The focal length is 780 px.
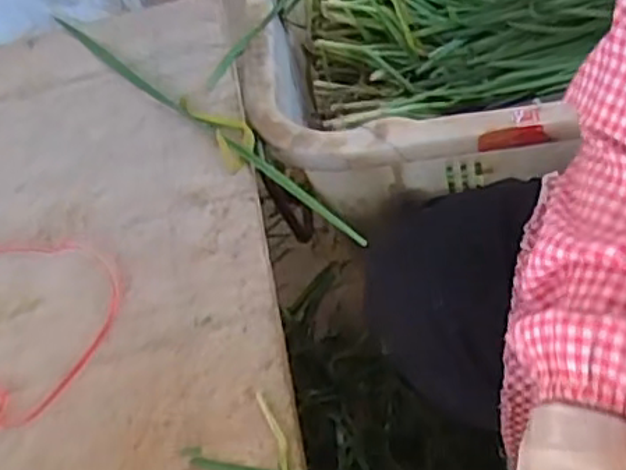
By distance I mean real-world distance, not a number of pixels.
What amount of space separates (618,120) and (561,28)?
14.75 inches

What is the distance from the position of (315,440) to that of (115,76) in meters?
0.388

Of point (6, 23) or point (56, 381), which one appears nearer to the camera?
point (56, 381)

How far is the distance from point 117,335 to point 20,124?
0.202m

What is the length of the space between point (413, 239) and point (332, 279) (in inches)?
19.11

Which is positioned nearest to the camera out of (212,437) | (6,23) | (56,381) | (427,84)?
(212,437)

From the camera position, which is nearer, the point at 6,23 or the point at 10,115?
the point at 10,115

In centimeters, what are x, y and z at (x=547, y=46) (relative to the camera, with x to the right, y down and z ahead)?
(19.9, -16.1, 63.9)

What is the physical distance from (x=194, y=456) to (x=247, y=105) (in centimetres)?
27.0

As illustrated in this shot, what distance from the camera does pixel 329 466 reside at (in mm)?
753

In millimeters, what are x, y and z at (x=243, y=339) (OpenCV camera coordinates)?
(-37, 59, 461)

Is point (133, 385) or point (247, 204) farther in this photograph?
point (247, 204)

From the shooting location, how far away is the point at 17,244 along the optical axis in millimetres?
539

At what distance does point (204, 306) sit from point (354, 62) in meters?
0.293

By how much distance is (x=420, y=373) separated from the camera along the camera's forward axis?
40.5 centimetres

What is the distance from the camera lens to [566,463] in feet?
0.854

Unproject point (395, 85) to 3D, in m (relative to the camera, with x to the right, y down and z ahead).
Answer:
(0.072, -0.129, 0.669)

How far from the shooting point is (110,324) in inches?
19.32

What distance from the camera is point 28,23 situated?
3.368ft

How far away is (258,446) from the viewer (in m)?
0.423

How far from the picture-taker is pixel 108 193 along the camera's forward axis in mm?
544

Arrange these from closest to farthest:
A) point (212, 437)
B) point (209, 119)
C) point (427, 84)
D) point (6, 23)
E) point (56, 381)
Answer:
point (212, 437) → point (56, 381) → point (209, 119) → point (427, 84) → point (6, 23)

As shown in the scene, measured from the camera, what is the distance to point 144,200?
53.3cm
